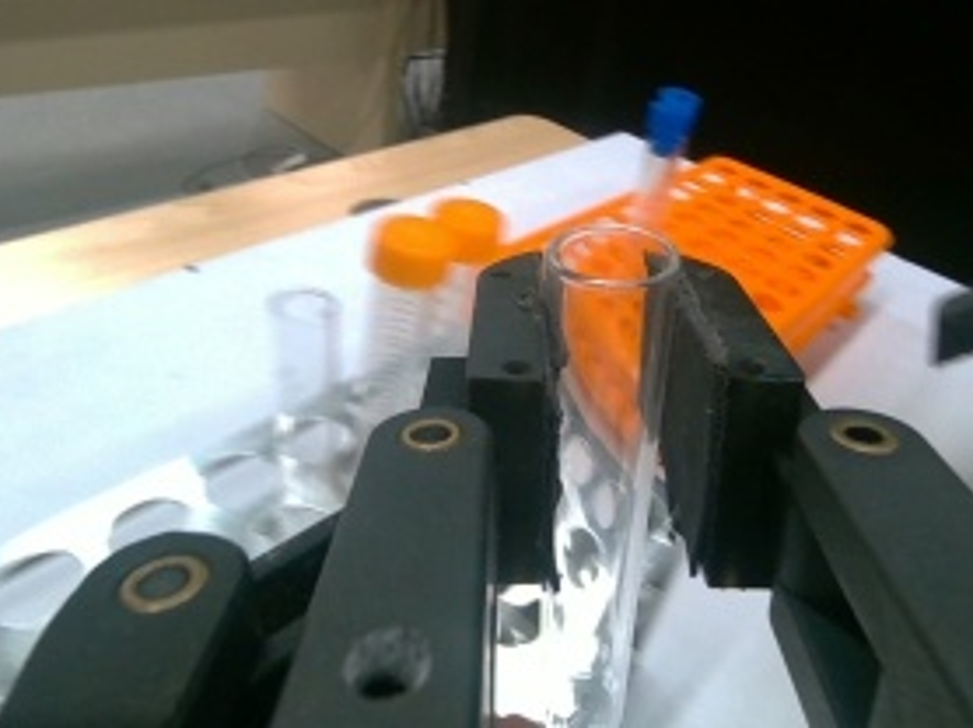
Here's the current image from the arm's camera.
Operator: In a frame centered on the blue cap at (673, 113) with image x pointing right, is the x coordinate of the orange cap at (411, 257) negative or positive? Answer in JSON.
Robot: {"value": "negative"}
Operator: Which horizontal direction in the camera image points from the blue cap at (673, 113) toward the orange cap at (411, 257): left or right? Answer in JSON.
Robot: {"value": "left"}
Operator: If the picture were flipped upside down, would the orange cap at (411, 257) be below the blue cap at (673, 113)? Answer in JSON.
Robot: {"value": "no"}
